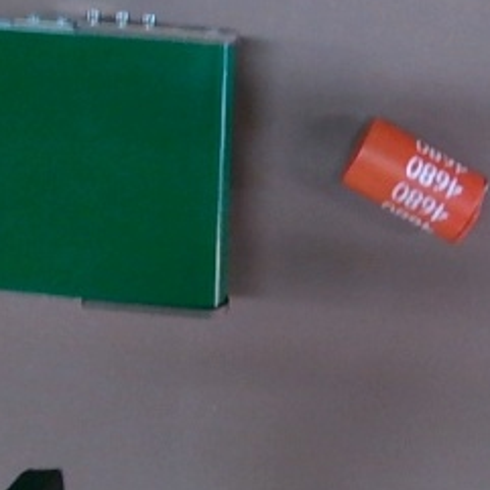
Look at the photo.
the orange cylinder at (x=397, y=169) length estimate: 8.2 cm.
estimated width of the orange cylinder at (x=397, y=169): 4.5 cm.
the orange cylinder at (x=397, y=169) depth value: 45.2 cm.
